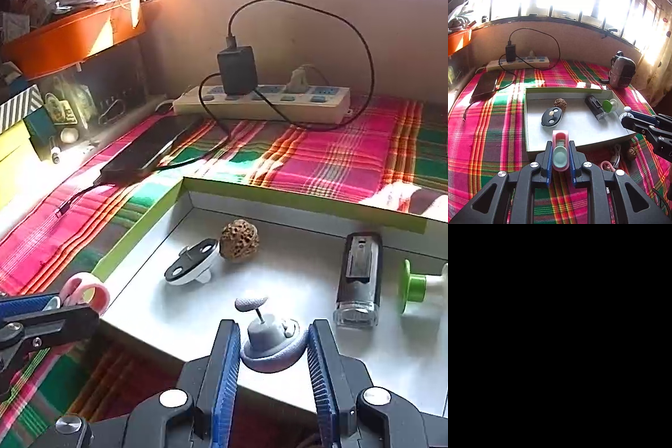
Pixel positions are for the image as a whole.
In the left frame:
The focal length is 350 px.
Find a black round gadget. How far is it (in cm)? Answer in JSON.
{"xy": [193, 261], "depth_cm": 23.9}
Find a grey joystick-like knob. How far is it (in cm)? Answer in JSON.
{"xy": [270, 337], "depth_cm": 11.3}
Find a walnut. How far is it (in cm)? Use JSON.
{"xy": [240, 239], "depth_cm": 24.3}
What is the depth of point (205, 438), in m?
0.070
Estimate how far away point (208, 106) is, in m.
0.463
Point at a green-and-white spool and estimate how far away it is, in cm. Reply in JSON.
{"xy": [426, 286], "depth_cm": 19.1}
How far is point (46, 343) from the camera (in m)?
0.133
